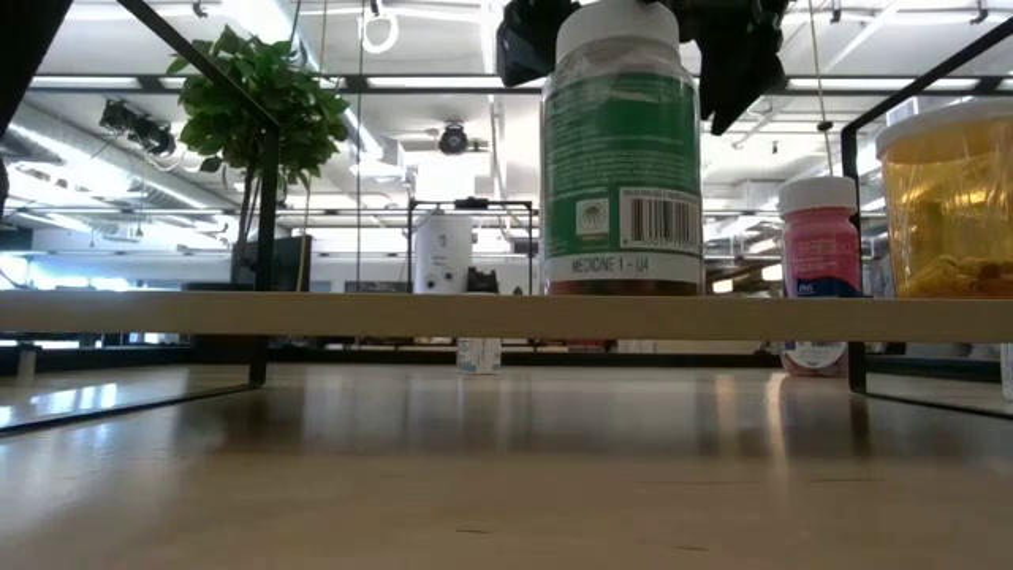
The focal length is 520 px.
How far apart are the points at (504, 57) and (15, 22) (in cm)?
34.1
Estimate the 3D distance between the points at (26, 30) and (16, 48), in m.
0.014
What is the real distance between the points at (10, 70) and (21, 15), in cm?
3.9
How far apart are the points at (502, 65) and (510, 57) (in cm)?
1.4
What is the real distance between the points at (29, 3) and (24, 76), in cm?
5.1
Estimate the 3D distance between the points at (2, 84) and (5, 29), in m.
0.038
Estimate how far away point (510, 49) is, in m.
0.294
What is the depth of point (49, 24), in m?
0.368
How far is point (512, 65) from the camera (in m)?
0.305
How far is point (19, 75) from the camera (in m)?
0.369
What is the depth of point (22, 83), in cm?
37.3
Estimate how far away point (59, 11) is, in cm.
36.9
